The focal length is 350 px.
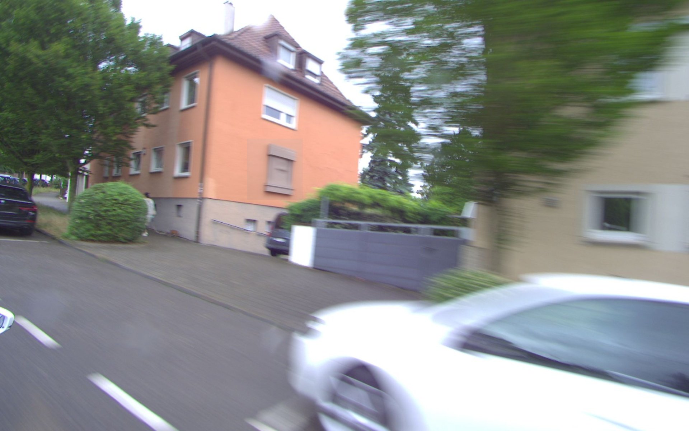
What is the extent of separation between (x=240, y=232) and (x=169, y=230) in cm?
338

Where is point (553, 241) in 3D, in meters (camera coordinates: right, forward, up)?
(4.36, 7.43, -0.33)

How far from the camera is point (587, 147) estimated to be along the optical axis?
3855 millimetres

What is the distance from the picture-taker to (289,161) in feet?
56.6

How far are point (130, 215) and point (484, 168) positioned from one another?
1108 centimetres

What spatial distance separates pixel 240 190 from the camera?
15.1 meters

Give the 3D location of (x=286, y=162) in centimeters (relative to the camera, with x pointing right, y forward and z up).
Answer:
(-289, 1718, 293)

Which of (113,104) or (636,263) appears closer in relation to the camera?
(636,263)

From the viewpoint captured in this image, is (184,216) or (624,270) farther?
(184,216)

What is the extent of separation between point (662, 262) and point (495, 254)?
4254mm

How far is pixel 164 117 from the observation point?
16.8 metres

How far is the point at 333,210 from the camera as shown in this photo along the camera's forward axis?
450 inches

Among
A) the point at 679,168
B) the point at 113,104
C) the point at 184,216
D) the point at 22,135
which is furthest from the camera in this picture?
the point at 22,135

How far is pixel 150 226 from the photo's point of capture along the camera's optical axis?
14.6 m

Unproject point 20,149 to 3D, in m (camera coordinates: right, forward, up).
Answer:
(-14.91, 16.22, 3.33)

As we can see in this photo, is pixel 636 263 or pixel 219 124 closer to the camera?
pixel 636 263

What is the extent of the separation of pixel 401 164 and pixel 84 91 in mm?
13040

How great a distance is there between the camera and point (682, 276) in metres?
6.43

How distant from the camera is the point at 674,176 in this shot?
6.53m

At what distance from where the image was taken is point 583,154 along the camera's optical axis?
160 inches

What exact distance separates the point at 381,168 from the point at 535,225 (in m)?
16.7

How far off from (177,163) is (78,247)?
6.66 meters

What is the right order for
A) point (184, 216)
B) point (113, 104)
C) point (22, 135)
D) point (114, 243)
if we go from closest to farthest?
1. point (114, 243)
2. point (113, 104)
3. point (184, 216)
4. point (22, 135)
